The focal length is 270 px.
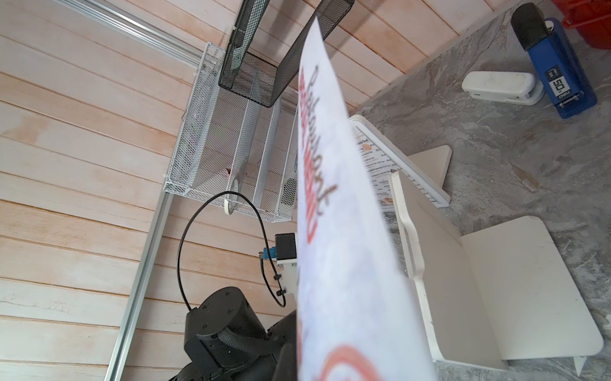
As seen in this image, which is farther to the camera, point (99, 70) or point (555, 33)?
point (99, 70)

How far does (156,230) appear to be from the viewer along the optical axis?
0.628 meters

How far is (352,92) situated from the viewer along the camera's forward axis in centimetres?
78.3

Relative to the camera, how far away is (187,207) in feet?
2.258

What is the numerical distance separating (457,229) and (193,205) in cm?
59.4

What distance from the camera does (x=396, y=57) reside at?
0.651 meters

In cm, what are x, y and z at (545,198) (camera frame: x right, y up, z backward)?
(30.1, -1.0, -34.7)

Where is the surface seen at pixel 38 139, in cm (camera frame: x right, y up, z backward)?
(-58.2, 10.3, -57.8)

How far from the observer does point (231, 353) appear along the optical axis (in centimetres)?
26.0

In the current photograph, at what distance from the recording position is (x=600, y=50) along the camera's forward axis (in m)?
0.343

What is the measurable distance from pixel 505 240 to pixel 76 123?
2.800 ft

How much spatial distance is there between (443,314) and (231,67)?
1.843ft

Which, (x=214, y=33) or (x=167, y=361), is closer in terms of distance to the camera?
(x=167, y=361)

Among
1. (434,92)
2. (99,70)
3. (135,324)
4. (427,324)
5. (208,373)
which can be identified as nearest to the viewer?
(427,324)

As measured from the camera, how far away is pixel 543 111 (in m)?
0.377

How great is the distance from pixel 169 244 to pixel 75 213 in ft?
0.665

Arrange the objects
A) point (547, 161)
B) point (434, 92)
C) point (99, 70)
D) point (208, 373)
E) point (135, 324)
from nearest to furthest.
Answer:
point (208, 373) → point (547, 161) → point (434, 92) → point (135, 324) → point (99, 70)

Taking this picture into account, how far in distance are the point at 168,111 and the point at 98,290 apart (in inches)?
17.00

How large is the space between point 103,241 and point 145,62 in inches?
16.84

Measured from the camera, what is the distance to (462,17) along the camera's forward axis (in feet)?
1.762

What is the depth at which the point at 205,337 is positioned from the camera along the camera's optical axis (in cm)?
24.7

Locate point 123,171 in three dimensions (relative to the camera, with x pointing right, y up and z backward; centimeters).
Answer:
(-43.6, 4.1, -63.8)

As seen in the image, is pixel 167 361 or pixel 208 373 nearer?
pixel 208 373
